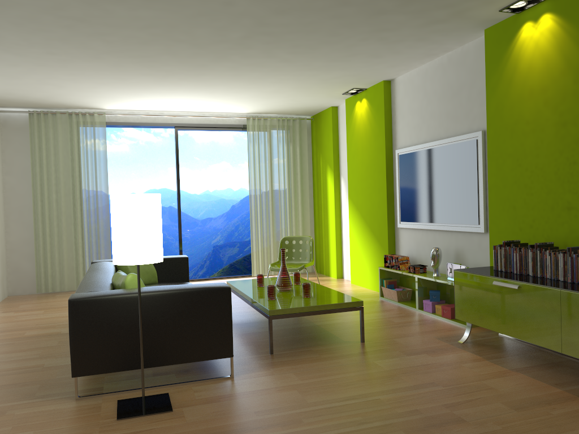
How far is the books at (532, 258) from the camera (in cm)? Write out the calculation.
Endpoints: (531, 244), (531, 276)
True size: about 23.1 cm
Size in pixels = 276 - 244 = 32 px
Focal length: about 500 px
Distance from the camera = focal length * true size / size in pixels = 500 * 23.1 / 32 = 360.9 cm
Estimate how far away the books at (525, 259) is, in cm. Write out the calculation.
Endpoints: (525, 247), (525, 274)
True size: about 20.4 cm
Size in pixels = 274 - 247 = 27 px
Distance from the camera = focal length * true size / size in pixels = 500 * 20.4 / 27 = 377.8 cm
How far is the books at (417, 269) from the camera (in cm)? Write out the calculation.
Endpoints: (408, 268), (427, 268)
True size: about 20.3 cm
Size in pixels = 427 - 408 = 19 px
Distance from the camera = focal length * true size / size in pixels = 500 * 20.3 / 19 = 534.2 cm
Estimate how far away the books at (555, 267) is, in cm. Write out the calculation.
Endpoints: (554, 250), (554, 280)
True size: about 20.4 cm
Size in pixels = 280 - 250 = 30 px
Distance from the camera = focal length * true size / size in pixels = 500 * 20.4 / 30 = 340.0 cm
